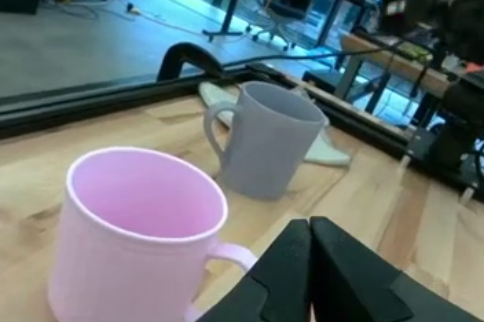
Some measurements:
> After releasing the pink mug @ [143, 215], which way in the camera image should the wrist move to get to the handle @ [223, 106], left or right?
right
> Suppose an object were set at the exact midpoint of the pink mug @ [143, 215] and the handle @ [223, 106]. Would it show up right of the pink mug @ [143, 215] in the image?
yes
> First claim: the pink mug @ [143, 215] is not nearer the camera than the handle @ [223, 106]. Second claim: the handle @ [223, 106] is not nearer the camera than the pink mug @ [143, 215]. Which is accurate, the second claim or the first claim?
the second claim
